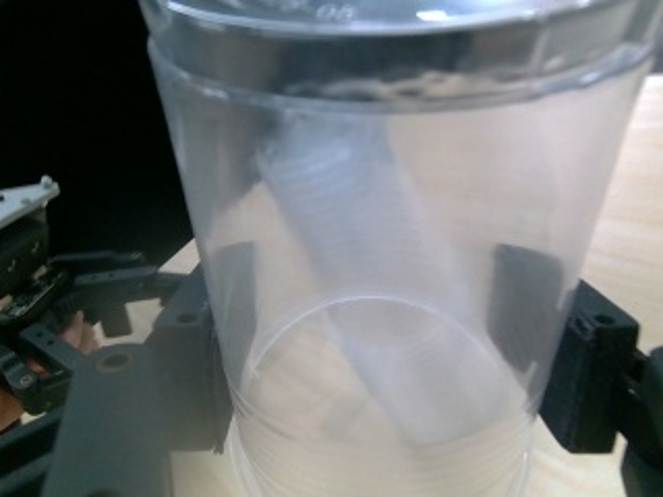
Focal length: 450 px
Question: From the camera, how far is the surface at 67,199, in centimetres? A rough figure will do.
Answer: 98 centimetres

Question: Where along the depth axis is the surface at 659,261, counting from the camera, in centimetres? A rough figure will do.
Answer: 27 centimetres

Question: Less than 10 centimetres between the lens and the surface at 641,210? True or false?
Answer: False

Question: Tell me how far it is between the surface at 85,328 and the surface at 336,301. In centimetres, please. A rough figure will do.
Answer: 26 centimetres

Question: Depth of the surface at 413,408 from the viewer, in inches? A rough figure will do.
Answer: 3 inches

